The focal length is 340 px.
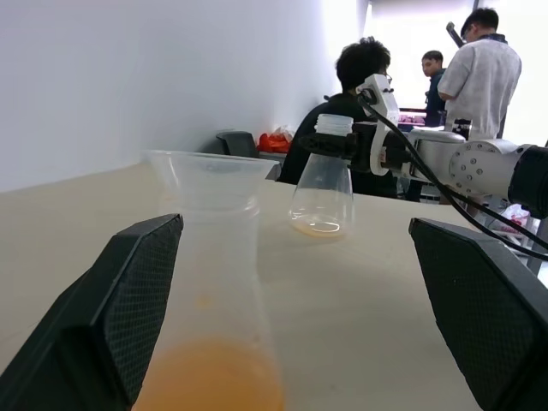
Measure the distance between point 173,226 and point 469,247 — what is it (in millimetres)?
74

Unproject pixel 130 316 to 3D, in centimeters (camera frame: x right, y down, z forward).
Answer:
(-2.8, 2.1, 6.5)

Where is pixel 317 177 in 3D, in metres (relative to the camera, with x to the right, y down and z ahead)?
(0.056, -0.038, 0.437)

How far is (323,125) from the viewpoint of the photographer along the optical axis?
40.9 cm

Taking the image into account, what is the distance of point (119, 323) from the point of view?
0.061 metres

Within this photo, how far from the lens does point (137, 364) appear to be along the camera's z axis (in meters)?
0.068

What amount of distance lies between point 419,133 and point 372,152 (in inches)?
2.05

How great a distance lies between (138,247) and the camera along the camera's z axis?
0.071m

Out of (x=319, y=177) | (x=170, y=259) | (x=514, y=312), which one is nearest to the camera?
(x=514, y=312)

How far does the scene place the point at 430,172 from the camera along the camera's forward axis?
13.17 inches

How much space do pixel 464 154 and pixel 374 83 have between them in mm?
136

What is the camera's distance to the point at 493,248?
72 mm

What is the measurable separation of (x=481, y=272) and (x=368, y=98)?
1.215 ft

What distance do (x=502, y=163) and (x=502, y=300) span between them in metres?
0.296

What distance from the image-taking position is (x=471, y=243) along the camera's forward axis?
0.073 meters

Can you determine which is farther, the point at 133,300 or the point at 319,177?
the point at 319,177

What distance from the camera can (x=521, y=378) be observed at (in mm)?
61

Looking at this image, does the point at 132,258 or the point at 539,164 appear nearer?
the point at 132,258

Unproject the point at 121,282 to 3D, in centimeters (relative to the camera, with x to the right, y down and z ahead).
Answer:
(-2.8, 1.4, 6.2)

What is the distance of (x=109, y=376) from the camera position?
2.37 inches

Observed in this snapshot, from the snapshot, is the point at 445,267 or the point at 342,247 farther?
the point at 342,247

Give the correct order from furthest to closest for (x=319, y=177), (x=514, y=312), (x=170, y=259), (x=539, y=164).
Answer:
(x=319, y=177), (x=539, y=164), (x=170, y=259), (x=514, y=312)
